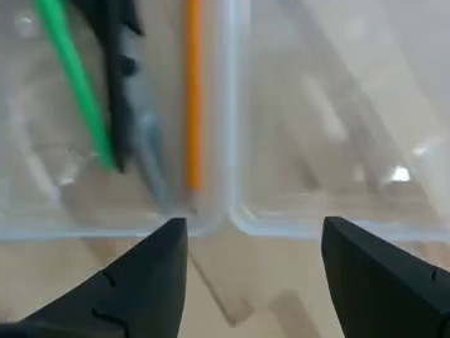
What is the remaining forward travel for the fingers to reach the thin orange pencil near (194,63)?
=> 13.7 cm
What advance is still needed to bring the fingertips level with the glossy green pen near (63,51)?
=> 11.4 cm
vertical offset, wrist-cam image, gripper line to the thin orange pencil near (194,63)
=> 3.2 cm up
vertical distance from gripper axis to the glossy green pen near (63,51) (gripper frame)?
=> 4.1 cm up
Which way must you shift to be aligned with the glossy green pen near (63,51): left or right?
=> Left
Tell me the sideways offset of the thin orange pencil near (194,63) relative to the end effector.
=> 2.9 cm left
